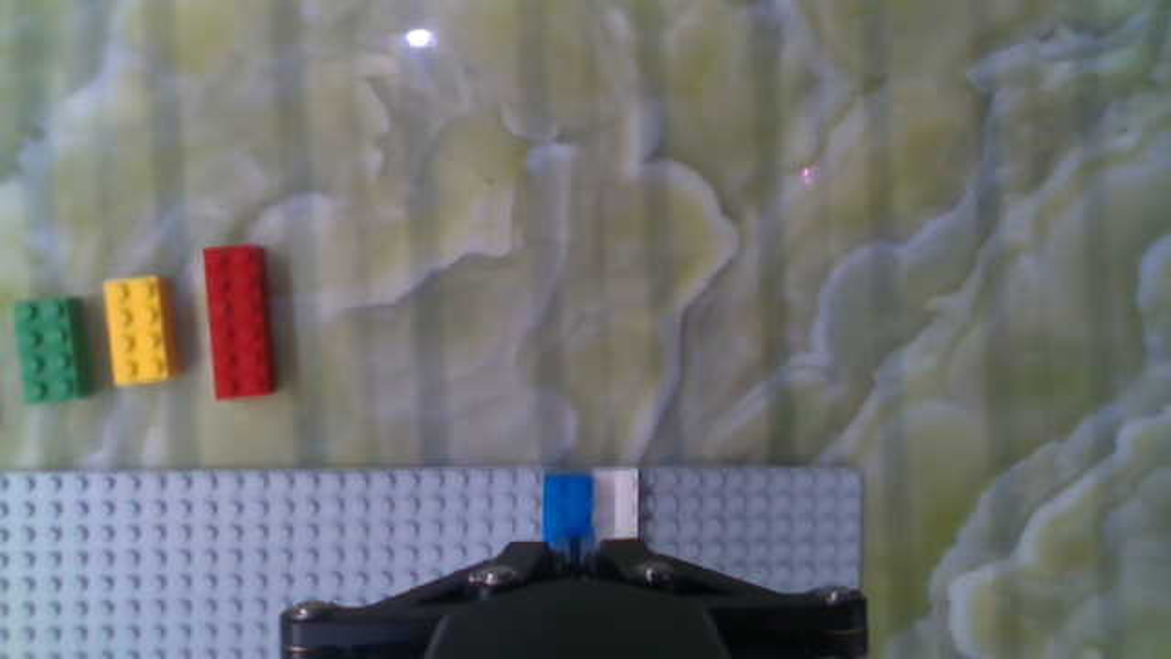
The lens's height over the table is 280mm.
